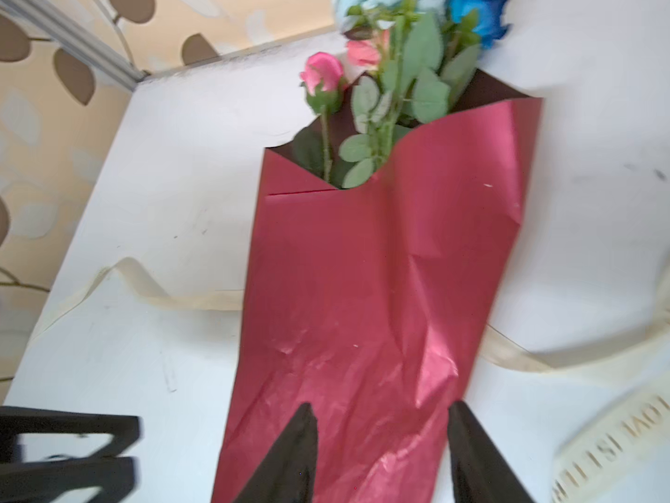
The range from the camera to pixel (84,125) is 26.0 in.
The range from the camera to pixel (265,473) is 2.8 in.
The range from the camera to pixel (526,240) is 8.9 in.
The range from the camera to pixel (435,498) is 8.5 in.
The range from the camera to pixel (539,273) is 8.5 in.
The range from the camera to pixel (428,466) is 7.6 in.
